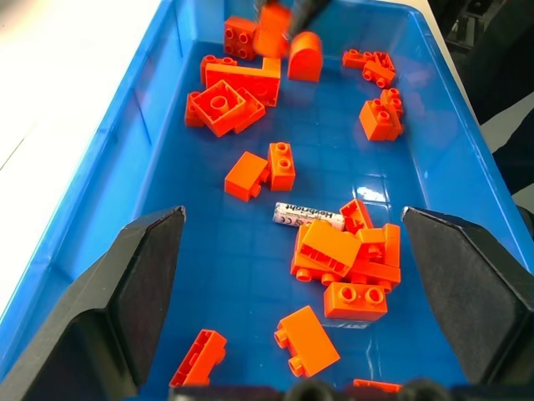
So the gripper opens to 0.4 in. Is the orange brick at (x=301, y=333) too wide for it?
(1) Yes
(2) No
(1) Yes
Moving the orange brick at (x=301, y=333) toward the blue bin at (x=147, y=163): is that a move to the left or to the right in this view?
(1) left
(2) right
(1) left
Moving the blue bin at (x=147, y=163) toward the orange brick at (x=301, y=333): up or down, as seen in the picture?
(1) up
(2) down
(2) down
